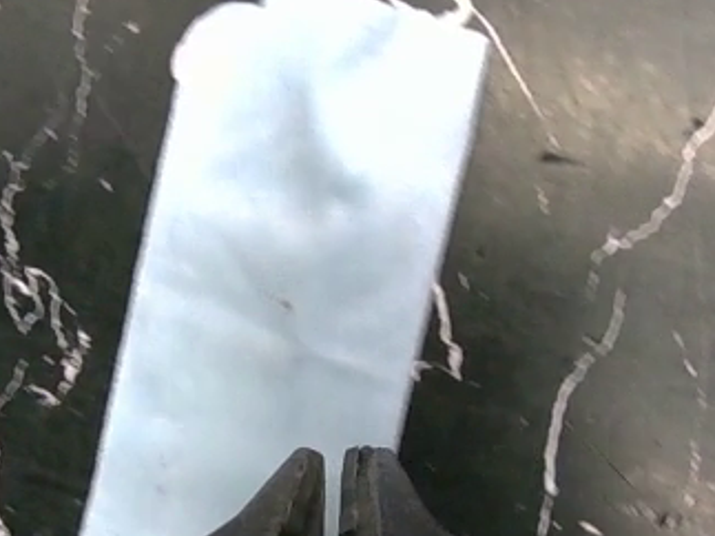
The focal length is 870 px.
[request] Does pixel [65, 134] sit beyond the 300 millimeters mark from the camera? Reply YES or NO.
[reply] NO
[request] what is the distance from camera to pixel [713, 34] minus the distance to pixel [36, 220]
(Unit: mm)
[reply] -30 millimeters
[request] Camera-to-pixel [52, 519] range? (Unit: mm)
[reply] 202 millimeters
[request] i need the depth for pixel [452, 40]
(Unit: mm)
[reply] 178 millimeters
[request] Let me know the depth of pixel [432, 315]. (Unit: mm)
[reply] 182 millimeters
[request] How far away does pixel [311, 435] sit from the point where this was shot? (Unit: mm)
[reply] 188 millimeters
